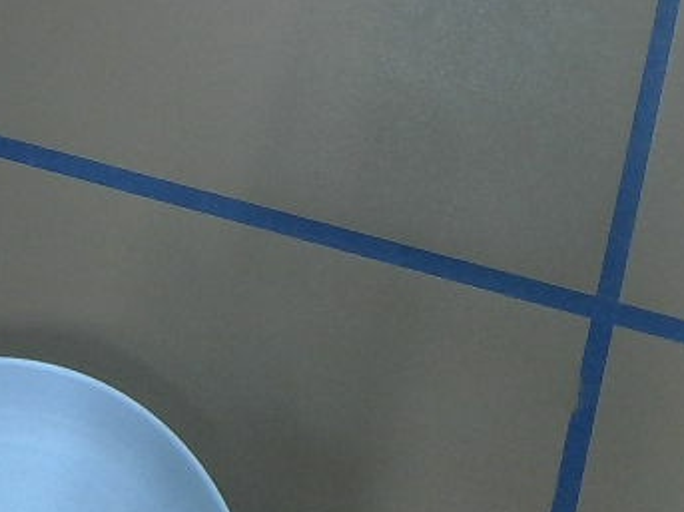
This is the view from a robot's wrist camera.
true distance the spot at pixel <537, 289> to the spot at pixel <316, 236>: 101 millimetres
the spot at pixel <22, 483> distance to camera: 399 millimetres
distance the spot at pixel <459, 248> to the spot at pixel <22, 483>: 213 millimetres
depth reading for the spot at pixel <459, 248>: 417 millimetres
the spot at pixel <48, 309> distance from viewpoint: 415 millimetres
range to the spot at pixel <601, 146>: 424 millimetres
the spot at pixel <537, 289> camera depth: 414 millimetres
